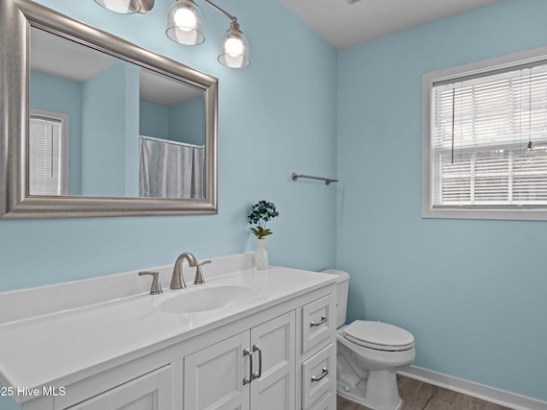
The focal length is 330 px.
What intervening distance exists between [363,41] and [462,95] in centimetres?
89

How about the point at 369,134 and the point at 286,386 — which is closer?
the point at 286,386

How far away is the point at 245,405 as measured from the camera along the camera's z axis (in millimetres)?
1137

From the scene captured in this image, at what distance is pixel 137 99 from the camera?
1.43 m

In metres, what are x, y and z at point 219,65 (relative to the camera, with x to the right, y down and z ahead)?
(-0.28, -0.74, 1.74)

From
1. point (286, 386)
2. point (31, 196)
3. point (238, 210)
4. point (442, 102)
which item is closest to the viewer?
point (31, 196)

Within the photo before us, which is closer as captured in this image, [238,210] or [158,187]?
[158,187]

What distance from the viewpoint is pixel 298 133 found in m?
2.32

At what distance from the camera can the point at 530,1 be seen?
6.43 ft

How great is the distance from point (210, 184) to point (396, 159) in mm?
1499

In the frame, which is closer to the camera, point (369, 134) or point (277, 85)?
point (277, 85)

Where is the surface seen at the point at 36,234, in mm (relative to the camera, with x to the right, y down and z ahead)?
(-781, 98, 1112)

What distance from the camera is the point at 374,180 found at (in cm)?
258

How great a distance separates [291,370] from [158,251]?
0.77 m

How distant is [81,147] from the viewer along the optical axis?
1232 millimetres

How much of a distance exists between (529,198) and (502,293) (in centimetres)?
62

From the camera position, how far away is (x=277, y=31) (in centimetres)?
213

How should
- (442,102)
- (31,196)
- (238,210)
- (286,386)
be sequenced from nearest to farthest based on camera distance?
(31,196), (286,386), (238,210), (442,102)

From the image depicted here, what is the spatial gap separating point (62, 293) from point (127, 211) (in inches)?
14.4

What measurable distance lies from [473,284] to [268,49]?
6.65ft

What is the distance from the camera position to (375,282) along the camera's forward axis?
2.56 m

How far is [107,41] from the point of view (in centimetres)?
129

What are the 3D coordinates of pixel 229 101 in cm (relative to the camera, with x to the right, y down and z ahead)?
(-24, -57, 180)
